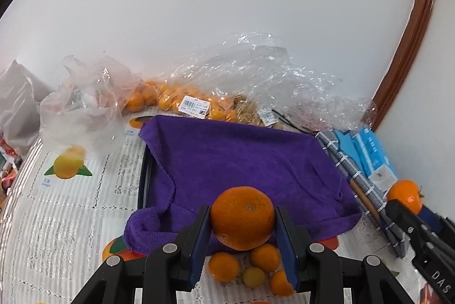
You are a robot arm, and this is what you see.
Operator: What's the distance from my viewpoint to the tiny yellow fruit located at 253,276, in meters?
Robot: approx. 0.178 m
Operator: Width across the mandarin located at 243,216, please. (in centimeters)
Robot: approx. 3.6 cm
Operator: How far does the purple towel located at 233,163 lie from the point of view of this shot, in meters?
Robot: approx. 0.312 m
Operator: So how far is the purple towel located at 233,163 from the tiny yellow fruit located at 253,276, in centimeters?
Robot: approx. 17.9 cm
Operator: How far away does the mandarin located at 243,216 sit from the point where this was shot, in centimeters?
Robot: approx. 10.2 cm
